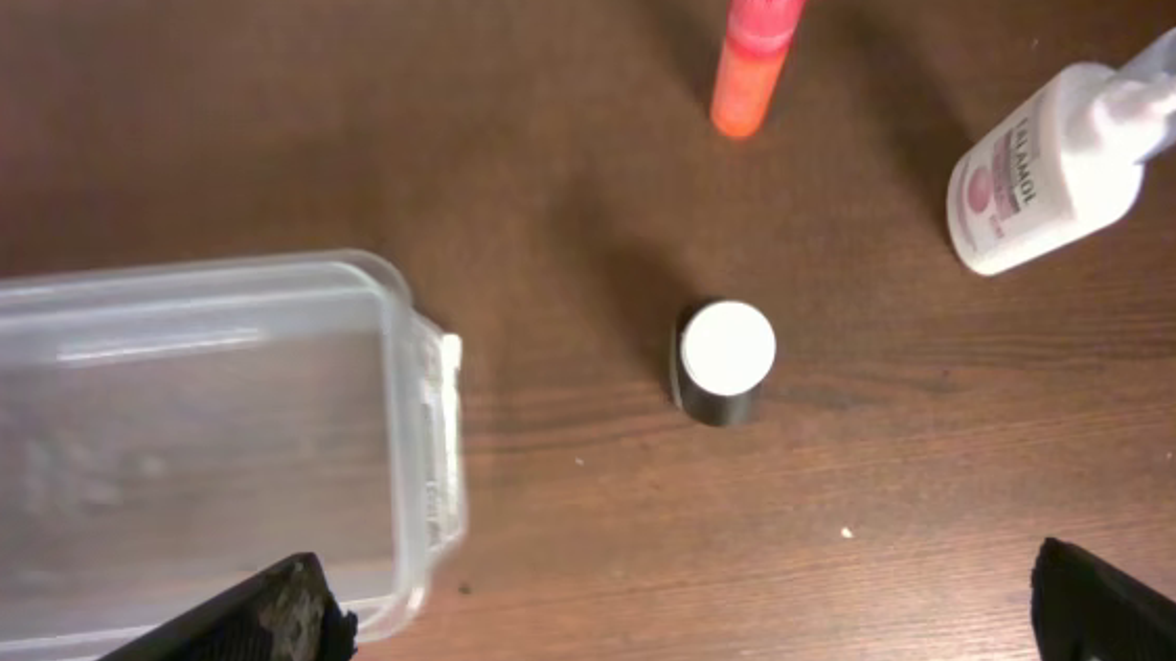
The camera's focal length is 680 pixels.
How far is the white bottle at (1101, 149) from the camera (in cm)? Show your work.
Actual size ≈ 5.2 cm
Edge pixels: (1046, 86), (1137, 190)
Size in pixels = √((1137 − 1046)² + (190 − 86)²) = 138 px
Distance from the camera = focal length × actual size / size in pixels = 680 × 5.2 / 138 = 25.6 cm
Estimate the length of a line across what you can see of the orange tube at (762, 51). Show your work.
Actual size ≈ 2.6 cm
Edge pixels: (724, 44), (786, 56)
Size in pixels = √((786 − 724)² + (56 − 44)²) = 63 px
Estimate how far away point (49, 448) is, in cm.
32.6
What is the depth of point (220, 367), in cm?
33.0
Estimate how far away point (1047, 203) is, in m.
0.263
